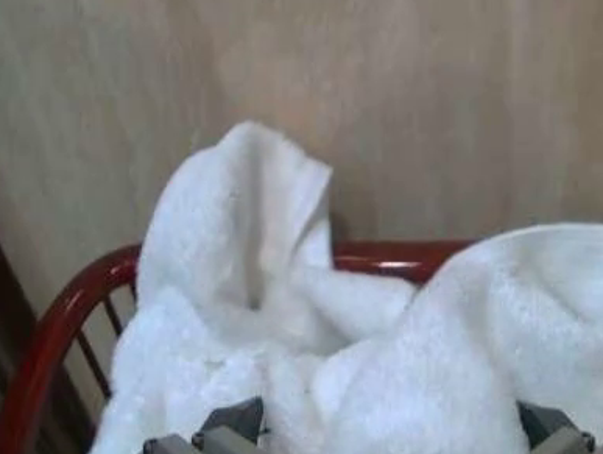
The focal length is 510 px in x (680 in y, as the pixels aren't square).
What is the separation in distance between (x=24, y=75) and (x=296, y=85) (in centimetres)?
13.8

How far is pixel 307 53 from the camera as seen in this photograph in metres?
0.253

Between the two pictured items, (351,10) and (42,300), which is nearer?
(351,10)

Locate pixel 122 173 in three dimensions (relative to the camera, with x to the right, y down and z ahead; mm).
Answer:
(-99, -22, 295)

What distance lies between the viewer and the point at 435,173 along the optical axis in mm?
277

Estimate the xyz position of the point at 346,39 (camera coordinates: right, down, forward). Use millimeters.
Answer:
(23, -69, 248)

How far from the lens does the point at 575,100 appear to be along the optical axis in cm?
25.0

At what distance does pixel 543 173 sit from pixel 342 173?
0.375 feet

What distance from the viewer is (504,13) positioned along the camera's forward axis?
23.5 centimetres

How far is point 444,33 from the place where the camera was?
0.241 m

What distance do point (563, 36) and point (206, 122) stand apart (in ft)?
0.608

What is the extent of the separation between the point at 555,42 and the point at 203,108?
18.1cm

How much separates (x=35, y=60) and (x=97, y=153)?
1.75 inches

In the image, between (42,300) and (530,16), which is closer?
(530,16)

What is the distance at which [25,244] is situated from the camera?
0.326 metres

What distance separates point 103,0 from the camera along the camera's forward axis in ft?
0.824

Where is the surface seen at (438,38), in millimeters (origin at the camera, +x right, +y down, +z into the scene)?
(68, -70, 243)

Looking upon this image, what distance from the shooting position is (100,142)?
0.287 metres

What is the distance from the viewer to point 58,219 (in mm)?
314

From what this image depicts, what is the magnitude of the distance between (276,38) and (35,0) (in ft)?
0.375

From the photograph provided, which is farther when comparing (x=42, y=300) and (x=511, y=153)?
(x=42, y=300)
